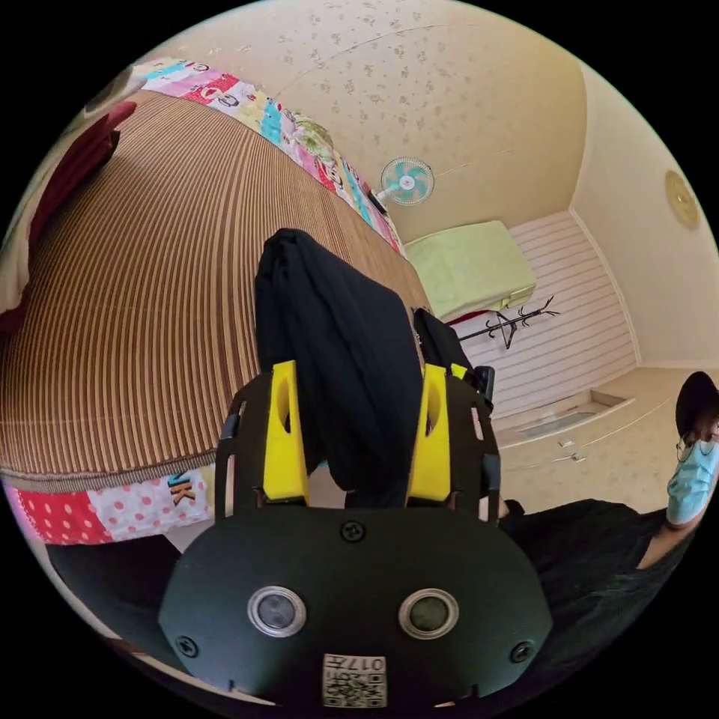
From the lens, the spot at pixel (440, 354) is about 0.86 m away.
The spot at pixel (508, 392) has a depth from the camera of 2.16 m.
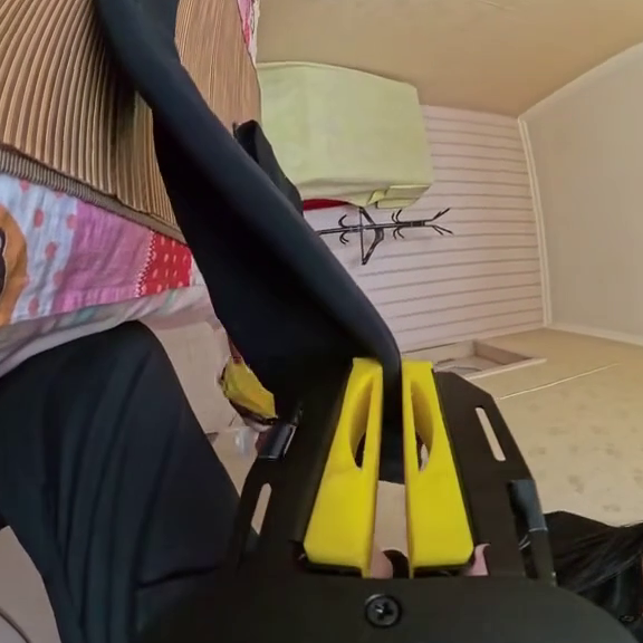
From the lens, the spot at pixel (491, 166) is about 2.43 m away.
The spot at pixel (338, 143) has a depth from the camera of 1.95 m.
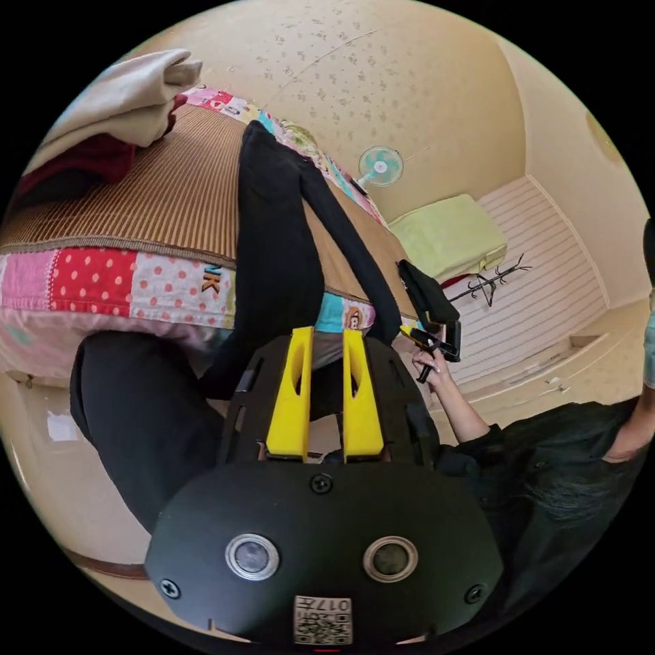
From the lens, the spot at pixel (311, 306) is about 0.31 m away.
The spot at pixel (410, 209) has a depth from the camera of 1.97 m.
